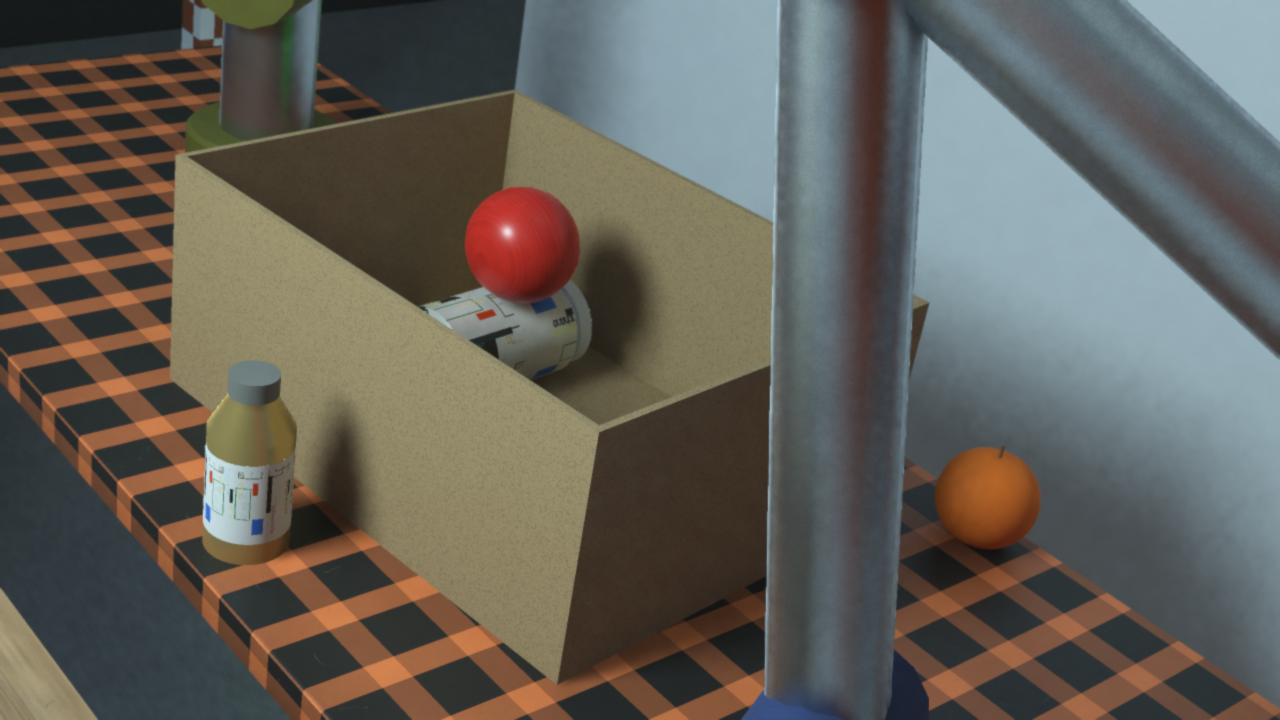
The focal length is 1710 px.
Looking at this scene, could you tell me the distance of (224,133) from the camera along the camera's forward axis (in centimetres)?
150.6

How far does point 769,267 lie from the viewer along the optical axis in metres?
1.18

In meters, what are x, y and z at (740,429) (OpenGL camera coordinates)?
(0.059, -0.041, -0.999)

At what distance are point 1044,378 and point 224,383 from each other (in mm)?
772

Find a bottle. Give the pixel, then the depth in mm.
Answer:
(249, 468), 997 mm

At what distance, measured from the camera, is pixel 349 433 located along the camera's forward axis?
106.1cm

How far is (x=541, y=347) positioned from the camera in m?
1.23

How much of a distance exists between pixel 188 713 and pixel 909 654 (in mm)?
1295

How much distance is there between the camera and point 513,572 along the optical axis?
3.213 feet

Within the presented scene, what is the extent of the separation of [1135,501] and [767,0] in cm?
62.1

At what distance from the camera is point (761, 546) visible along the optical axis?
108.1 centimetres

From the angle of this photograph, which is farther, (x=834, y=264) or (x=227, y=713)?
(x=227, y=713)

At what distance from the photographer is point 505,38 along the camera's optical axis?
4.51m

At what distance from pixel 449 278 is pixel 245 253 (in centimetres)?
28.4

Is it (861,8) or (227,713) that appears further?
(227,713)

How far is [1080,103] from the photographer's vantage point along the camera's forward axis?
623 mm

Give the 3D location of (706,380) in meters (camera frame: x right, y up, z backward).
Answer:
(0.049, -0.015, -1.252)

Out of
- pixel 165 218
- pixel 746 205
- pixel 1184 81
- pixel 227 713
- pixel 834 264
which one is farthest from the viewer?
pixel 227 713
